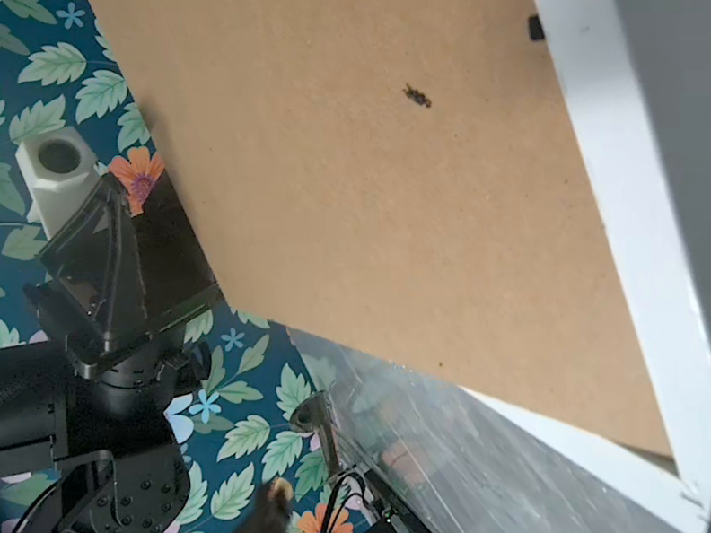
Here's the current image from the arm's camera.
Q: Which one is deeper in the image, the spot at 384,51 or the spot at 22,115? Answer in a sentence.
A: Of the spot at 22,115 and the spot at 384,51, the camera is farther from the spot at 22,115.
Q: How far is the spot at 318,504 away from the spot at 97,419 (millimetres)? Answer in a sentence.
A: The estimated distance from the spot at 97,419 to the spot at 318,504 is 593 millimetres.
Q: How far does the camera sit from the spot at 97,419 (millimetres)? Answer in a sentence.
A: In this image, the depth of the spot at 97,419 is roughly 428 millimetres.
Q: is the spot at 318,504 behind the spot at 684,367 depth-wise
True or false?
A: True.
